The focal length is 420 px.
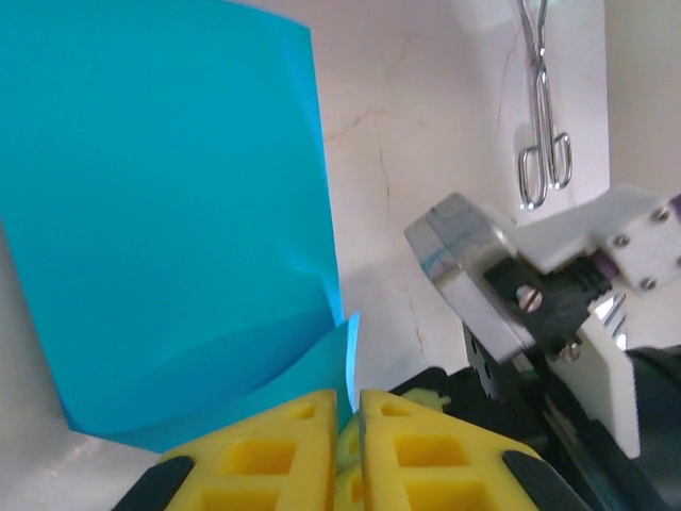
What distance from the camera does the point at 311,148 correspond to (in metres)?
0.156

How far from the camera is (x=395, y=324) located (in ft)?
0.648

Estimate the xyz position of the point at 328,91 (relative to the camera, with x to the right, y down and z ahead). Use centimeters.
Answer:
(-0.5, -6.4, 16.3)

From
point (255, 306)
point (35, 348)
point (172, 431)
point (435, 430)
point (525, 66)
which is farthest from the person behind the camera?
point (525, 66)

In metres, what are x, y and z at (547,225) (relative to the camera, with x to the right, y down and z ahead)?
(0.053, -0.008, 0.108)

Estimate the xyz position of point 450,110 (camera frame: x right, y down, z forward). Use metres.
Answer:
(0.061, -0.080, 0.232)

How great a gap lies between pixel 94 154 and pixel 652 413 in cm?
17.8

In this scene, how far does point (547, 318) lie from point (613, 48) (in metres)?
0.583

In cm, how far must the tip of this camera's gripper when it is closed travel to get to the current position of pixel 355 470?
7.0

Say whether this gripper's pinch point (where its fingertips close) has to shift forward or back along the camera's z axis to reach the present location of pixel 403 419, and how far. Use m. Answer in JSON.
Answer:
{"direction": "back", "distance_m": 0.019}

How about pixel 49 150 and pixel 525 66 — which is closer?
pixel 49 150

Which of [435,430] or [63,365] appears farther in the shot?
[63,365]

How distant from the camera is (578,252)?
10.2 centimetres

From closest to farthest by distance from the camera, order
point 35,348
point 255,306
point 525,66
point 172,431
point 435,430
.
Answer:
point 435,430, point 35,348, point 172,431, point 255,306, point 525,66

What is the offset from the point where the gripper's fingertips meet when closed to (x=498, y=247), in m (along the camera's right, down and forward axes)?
(0.038, -0.037, 0.011)

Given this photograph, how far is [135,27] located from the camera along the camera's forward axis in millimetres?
110

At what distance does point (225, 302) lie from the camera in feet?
0.432

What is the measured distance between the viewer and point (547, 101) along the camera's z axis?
12.97 inches

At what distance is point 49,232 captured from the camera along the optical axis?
97mm

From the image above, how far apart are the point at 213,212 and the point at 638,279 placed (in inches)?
4.57

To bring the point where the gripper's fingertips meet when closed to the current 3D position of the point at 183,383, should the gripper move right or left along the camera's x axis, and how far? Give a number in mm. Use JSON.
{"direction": "left", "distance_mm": 47}

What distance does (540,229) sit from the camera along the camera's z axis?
107 mm

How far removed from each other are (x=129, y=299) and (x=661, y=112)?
0.627 metres

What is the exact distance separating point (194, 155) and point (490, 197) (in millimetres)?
203

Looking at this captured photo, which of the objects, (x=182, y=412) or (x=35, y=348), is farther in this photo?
(x=182, y=412)

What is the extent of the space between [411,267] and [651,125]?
1.638 feet

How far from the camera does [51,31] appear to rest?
97 millimetres
